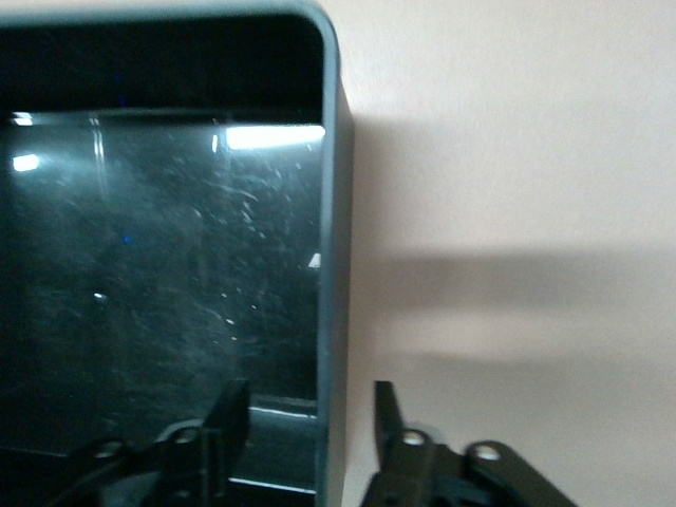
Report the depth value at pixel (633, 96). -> 19 centimeters
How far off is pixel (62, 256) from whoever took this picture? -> 25 centimeters
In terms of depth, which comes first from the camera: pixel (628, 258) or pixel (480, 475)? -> Pixel (480, 475)
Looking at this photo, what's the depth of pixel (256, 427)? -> 25 centimeters
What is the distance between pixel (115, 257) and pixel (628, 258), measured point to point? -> 28 centimeters
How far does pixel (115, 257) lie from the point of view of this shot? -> 24 centimeters
